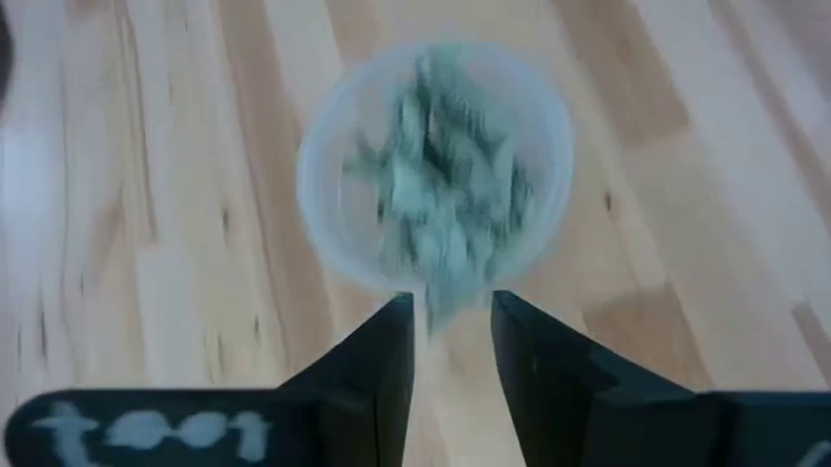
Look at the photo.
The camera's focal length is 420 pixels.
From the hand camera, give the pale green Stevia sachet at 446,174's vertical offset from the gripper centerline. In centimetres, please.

Up by 2.1 cm

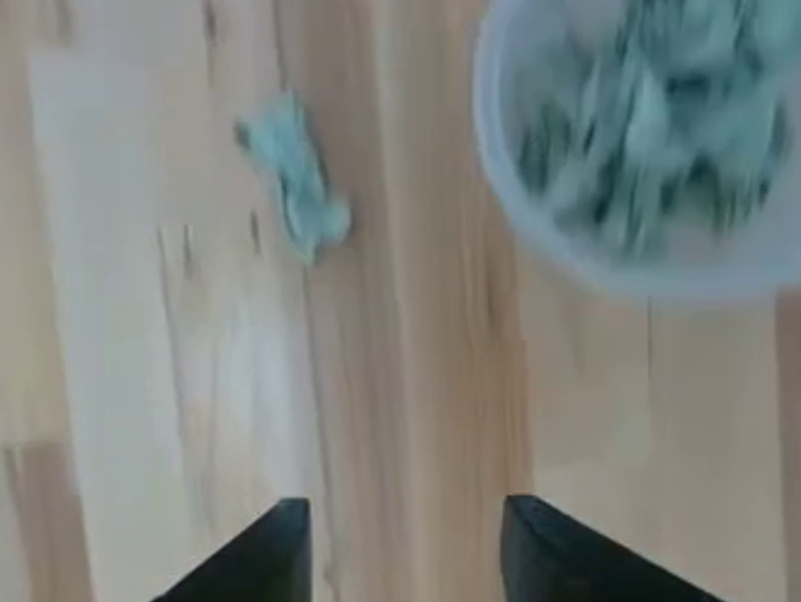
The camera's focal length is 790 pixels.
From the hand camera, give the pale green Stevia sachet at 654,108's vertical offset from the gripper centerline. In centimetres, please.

Up by 5.7 cm

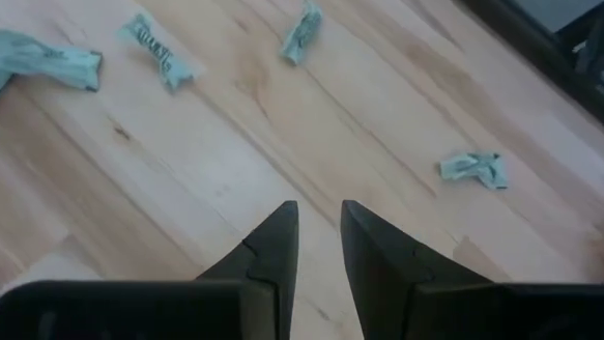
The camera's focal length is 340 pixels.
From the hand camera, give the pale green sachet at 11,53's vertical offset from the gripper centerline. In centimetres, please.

Up by 4.3 cm

